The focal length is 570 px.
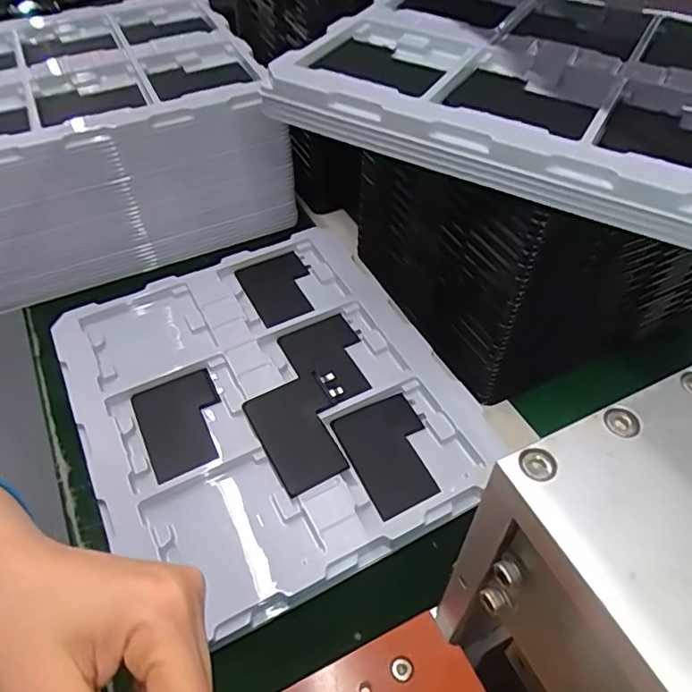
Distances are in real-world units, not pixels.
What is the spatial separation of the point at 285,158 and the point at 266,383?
233mm

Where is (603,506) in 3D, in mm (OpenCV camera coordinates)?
(65, 41, 144)

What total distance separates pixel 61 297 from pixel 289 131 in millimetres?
270

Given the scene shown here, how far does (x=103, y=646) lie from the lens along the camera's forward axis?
0.631 ft

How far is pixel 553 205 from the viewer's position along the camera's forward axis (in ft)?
1.069

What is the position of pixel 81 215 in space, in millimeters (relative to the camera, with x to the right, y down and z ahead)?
(-229, -114, 493)

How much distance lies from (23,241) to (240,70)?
26.5cm

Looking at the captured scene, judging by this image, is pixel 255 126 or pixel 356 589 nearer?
pixel 356 589

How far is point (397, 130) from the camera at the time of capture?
34.4cm

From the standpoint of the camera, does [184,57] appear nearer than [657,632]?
No

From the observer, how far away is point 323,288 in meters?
0.542

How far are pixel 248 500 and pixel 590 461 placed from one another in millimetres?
293

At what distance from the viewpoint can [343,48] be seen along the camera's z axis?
0.422 m

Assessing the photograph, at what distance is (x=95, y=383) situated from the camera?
0.458 meters

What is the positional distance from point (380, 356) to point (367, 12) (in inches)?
11.03

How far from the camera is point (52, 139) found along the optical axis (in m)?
0.464

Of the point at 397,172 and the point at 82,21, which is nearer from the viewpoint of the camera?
the point at 397,172

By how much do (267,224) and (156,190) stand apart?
12.2 cm

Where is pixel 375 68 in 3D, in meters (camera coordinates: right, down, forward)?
(0.023, -0.210, 0.430)

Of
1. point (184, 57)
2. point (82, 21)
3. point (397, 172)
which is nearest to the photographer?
point (397, 172)

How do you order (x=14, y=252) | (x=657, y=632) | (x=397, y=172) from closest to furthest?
(x=657, y=632), (x=397, y=172), (x=14, y=252)

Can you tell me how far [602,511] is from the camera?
0.470ft

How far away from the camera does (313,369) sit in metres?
0.457
